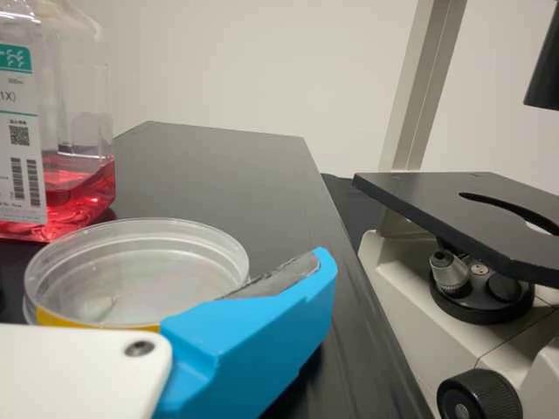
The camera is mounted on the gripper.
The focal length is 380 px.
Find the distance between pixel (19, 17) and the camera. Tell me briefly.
Looks like 17.9 cm.
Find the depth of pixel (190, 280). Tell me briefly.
Around 19.3 cm.
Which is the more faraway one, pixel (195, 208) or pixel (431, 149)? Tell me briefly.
Pixel (431, 149) is further.
